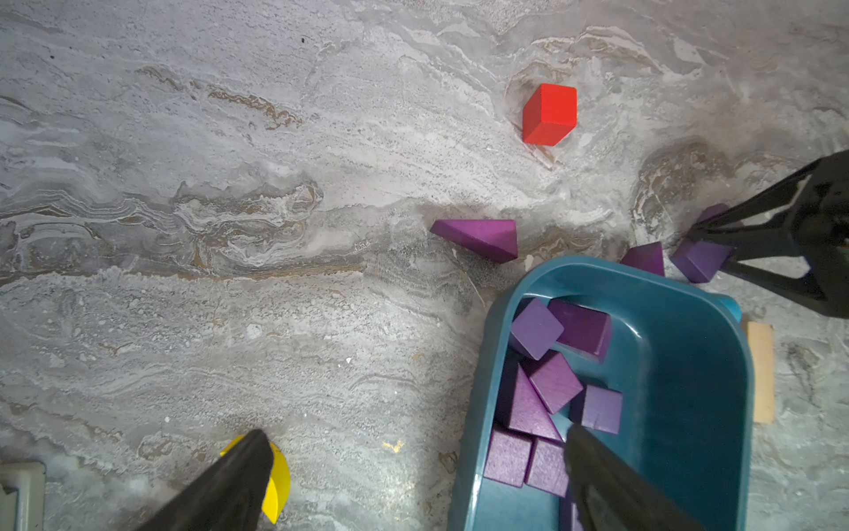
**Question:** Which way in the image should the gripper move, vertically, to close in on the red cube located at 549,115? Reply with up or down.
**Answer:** Up.

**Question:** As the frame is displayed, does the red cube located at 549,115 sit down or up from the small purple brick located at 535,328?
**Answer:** Up.

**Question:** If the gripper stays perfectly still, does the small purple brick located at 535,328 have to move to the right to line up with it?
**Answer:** No.

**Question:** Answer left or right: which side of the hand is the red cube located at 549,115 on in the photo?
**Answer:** Right.

